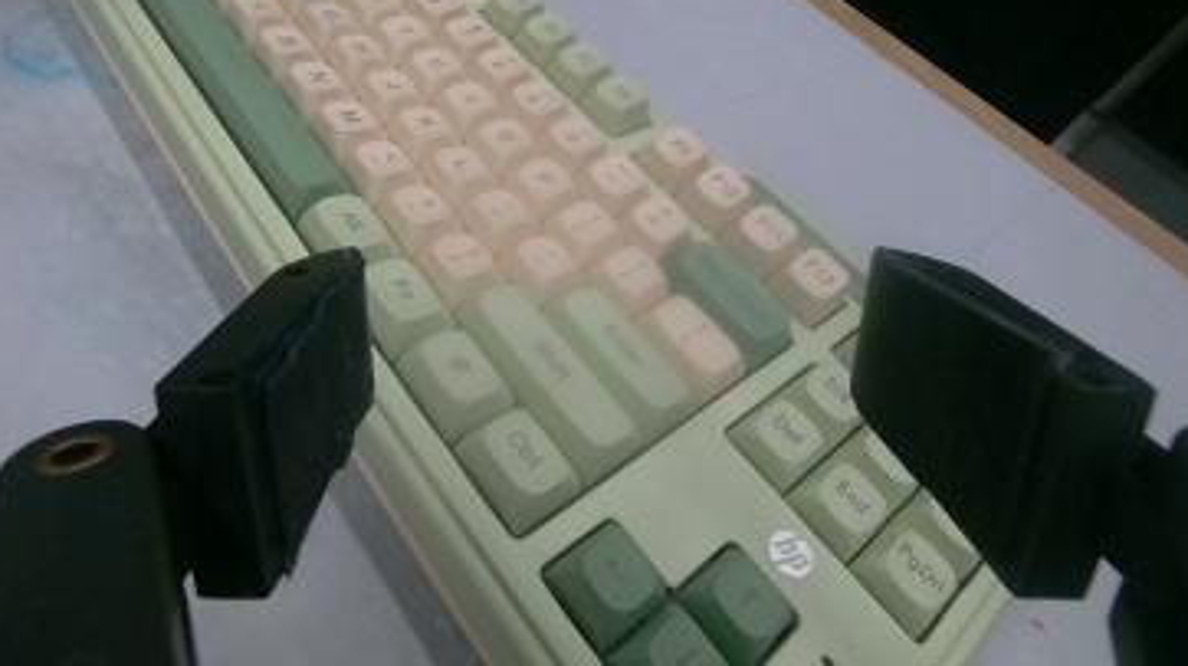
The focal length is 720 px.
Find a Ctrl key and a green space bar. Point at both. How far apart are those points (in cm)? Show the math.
Ctrl key: at (520, 474), depth ≈ 14.2 cm
Green space bar: at (264, 126), depth ≈ 18.7 cm
Difference in the image plane ≈ 10.5 cm
Depth difference = 18.7 - 14.2 = 4.5 cm
Distance = sqrt(difference in the image plane^2 + depth difference^2) = sqrt(10.5^2 + 4.5^2) = 11.4 cm
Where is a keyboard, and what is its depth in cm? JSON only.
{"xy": [657, 506], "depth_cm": 15.1}
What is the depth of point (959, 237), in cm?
31.0
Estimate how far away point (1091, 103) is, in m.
1.375
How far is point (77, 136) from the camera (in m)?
0.202
